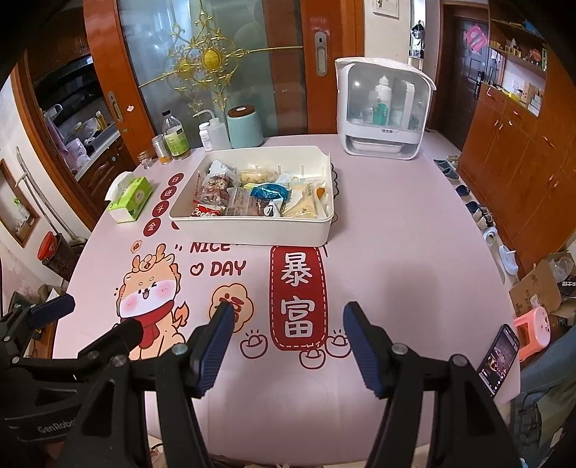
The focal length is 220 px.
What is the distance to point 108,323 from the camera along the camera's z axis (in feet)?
1.117

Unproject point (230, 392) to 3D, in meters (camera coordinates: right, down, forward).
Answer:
(-0.089, 0.220, 0.273)

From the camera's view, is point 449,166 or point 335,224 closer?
point 335,224

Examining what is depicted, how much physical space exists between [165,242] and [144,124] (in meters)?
0.566

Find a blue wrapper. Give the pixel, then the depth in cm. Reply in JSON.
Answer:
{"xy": [269, 193], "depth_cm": 43.4}

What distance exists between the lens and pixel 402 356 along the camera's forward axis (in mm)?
73

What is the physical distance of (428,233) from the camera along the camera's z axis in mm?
418

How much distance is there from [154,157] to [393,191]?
902mm

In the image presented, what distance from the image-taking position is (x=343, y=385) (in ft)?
0.890

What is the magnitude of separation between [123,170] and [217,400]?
1875 mm

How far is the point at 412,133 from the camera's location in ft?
1.606

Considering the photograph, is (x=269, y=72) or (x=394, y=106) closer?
(x=394, y=106)

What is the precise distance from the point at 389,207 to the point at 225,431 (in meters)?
0.546

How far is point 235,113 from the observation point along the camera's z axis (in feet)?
1.880

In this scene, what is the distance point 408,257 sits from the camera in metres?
0.388

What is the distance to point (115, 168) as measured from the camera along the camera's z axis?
1251mm

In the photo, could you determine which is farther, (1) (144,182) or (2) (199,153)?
(2) (199,153)

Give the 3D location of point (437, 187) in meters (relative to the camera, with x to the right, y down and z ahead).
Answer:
(0.425, -0.172, 0.506)
